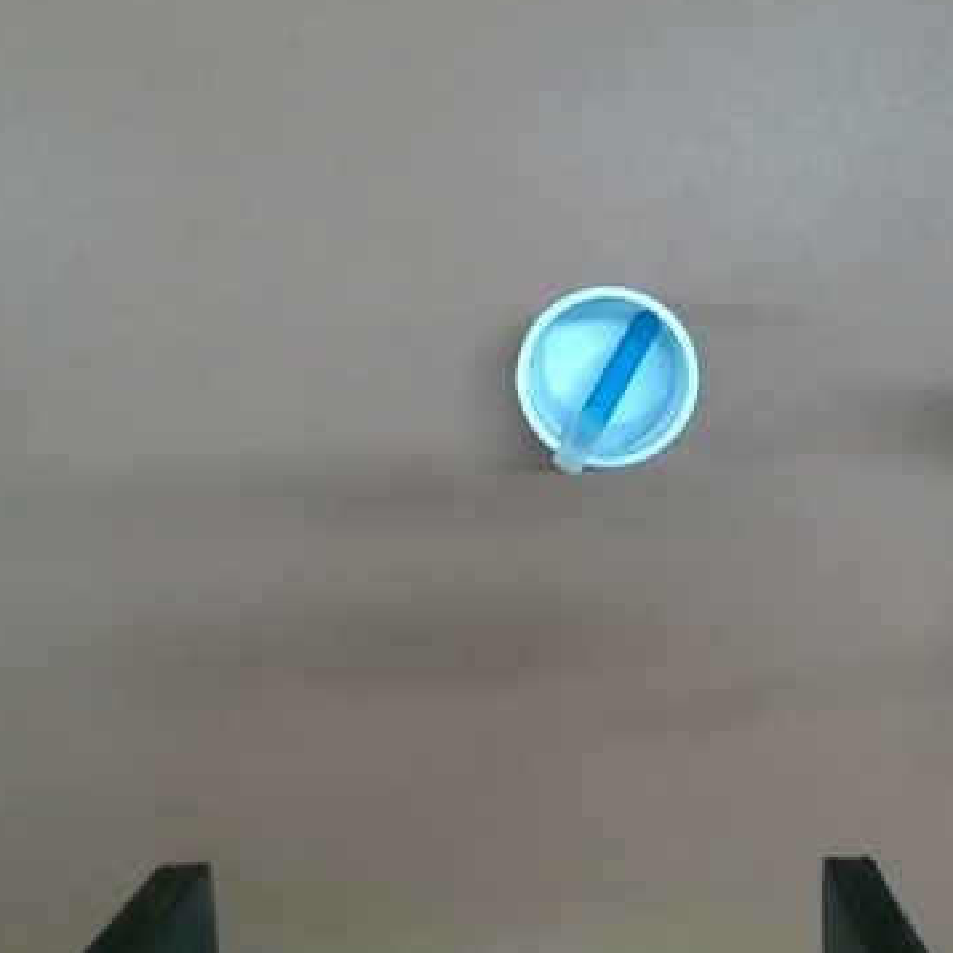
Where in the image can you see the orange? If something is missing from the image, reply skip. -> skip
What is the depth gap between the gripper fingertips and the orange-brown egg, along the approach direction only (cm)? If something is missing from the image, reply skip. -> skip
Find the blue marker and give the pixel. If something is missing from the image, reply skip. -> column 615, row 388
